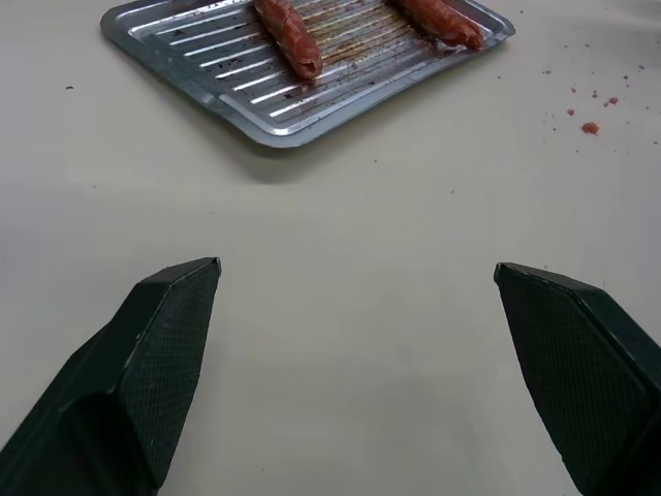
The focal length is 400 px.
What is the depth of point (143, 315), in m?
0.066
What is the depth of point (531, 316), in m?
0.085
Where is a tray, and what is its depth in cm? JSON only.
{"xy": [212, 51], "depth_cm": 20.9}
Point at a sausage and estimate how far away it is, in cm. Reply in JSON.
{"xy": [279, 14], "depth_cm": 21.8}
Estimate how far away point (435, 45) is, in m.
0.255
